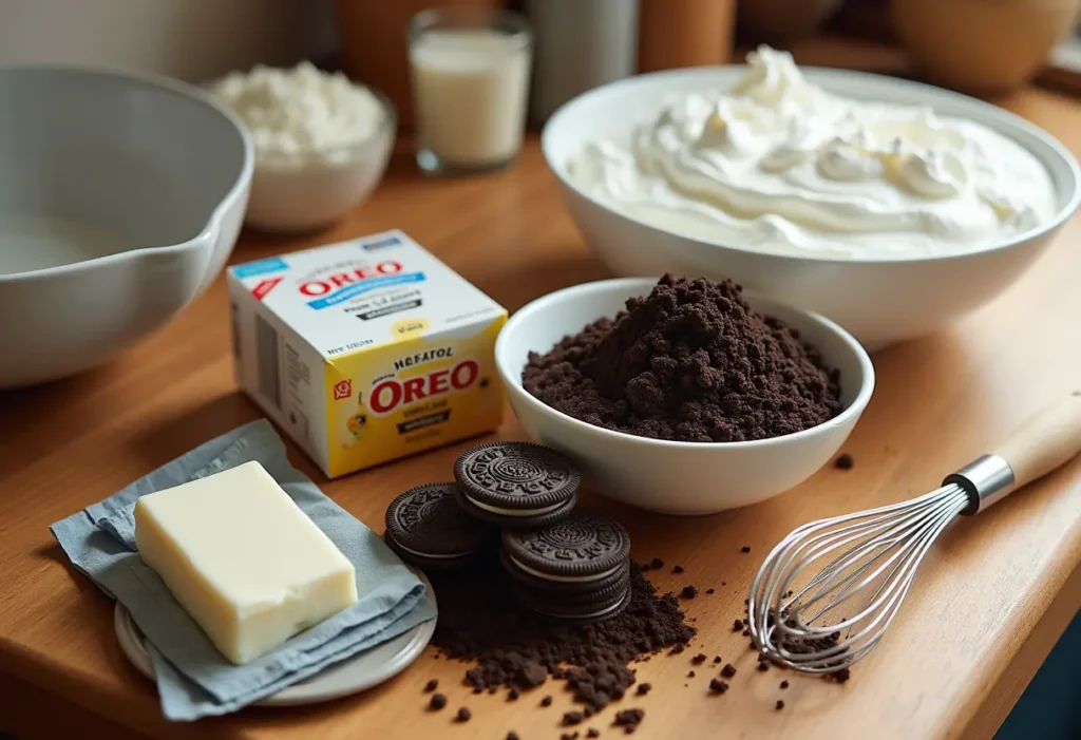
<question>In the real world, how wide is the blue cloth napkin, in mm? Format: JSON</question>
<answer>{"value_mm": 130}</answer>
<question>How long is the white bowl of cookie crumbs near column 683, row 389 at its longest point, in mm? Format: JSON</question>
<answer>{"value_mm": 136}</answer>
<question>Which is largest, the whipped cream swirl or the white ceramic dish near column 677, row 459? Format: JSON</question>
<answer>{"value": "whipped cream swirl"}</answer>
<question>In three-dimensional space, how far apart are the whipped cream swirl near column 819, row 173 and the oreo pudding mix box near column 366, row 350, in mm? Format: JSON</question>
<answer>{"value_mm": 213}</answer>
